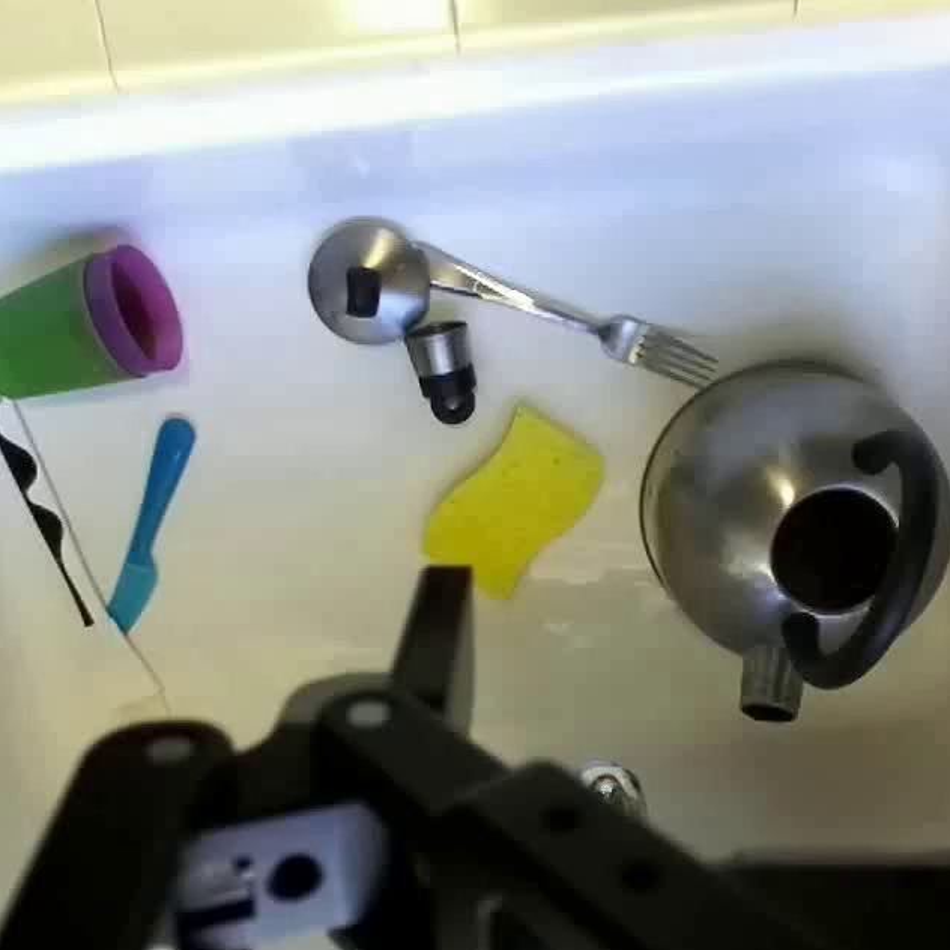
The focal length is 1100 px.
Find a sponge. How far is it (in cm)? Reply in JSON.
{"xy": [522, 498], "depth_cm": 53.9}
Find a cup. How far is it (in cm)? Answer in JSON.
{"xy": [42, 334], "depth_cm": 46.1}
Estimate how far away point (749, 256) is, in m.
0.506
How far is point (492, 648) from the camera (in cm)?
56.9
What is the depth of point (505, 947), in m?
0.098
